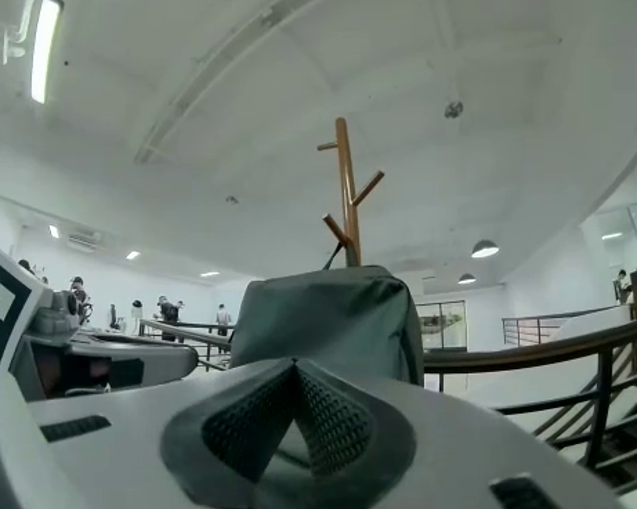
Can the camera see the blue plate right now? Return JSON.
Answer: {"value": false}
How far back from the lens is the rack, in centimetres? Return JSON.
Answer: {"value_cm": 50}
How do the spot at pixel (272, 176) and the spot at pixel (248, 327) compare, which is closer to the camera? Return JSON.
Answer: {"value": "spot at pixel (248, 327)"}
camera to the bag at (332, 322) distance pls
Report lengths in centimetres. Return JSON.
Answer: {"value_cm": 29}
